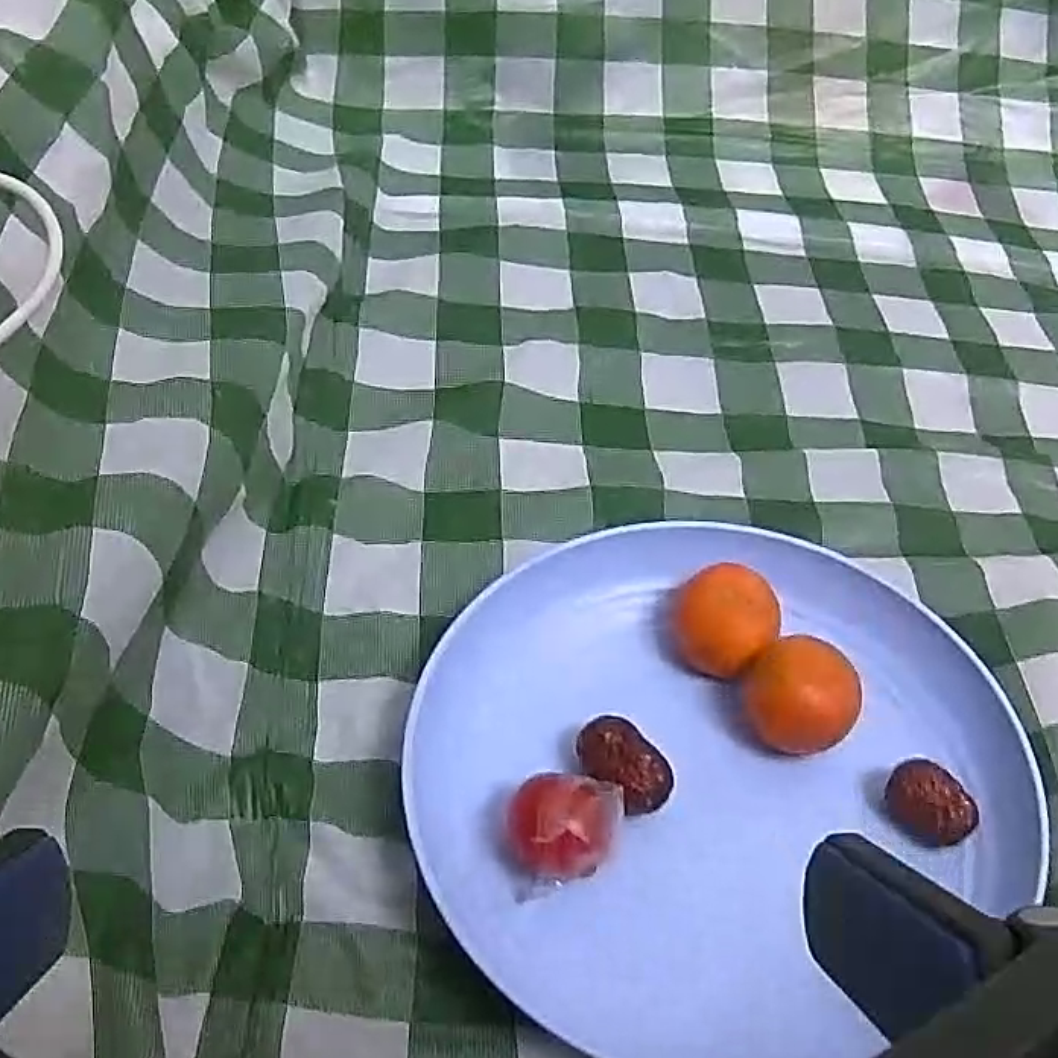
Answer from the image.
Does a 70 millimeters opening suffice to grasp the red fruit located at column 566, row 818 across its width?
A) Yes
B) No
A
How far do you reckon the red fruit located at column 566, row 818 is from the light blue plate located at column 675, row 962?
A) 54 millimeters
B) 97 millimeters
A
